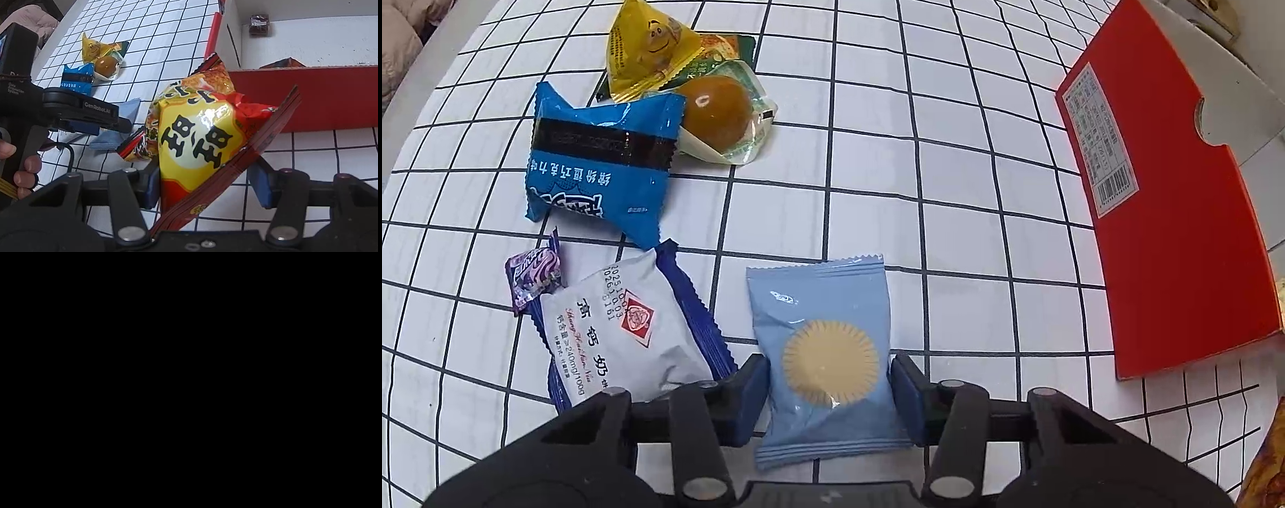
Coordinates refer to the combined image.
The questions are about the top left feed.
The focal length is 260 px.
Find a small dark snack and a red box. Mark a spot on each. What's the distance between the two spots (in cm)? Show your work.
Small dark snack: at (260, 24), depth ~ 36.3 cm
Red box: at (354, 88), depth ~ 19.2 cm
Offset across the image ~ 11.0 cm
Depth offset = 36.3 - 19.2 = 17.1 cm
Straight-line distance = sqrt(offset across the image**2 + depth offset**2) = sqrt(11.0**2 + 17.1**2) = 20.3 cm
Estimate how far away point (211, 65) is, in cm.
15.0
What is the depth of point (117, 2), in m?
0.62
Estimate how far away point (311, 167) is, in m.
0.24
